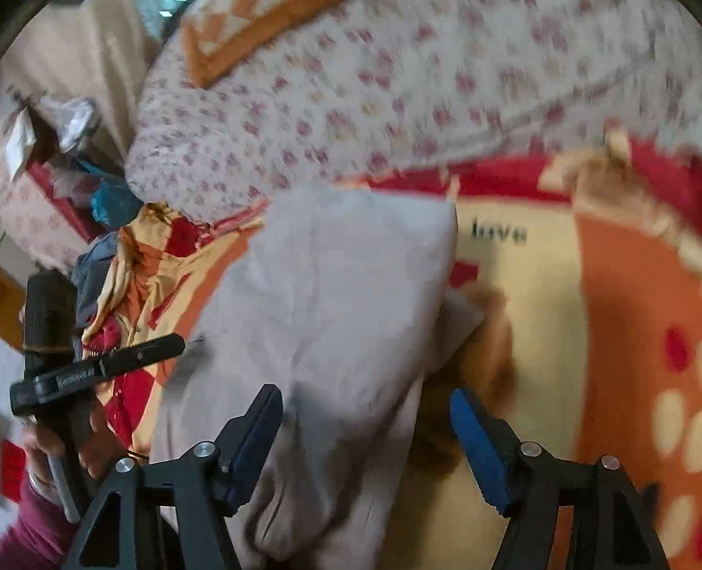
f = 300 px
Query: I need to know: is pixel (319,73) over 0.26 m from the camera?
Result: Yes.
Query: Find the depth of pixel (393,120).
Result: 36.1 cm.
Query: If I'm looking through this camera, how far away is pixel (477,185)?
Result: 29.7 cm.
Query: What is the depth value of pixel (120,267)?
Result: 55.5 cm.
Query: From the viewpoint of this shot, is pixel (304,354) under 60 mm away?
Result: No.
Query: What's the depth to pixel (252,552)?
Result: 7.5 cm.
